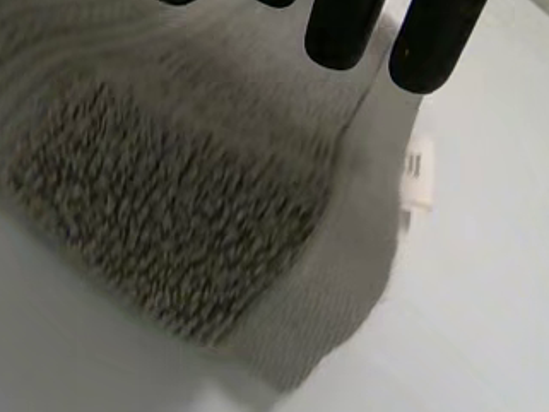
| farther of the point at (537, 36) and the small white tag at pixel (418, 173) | The point at (537, 36) |
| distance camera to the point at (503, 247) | 27.5 cm |
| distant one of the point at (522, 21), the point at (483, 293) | The point at (522, 21) |
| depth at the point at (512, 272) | 26.8 cm |
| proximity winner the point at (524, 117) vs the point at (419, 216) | The point at (419, 216) |
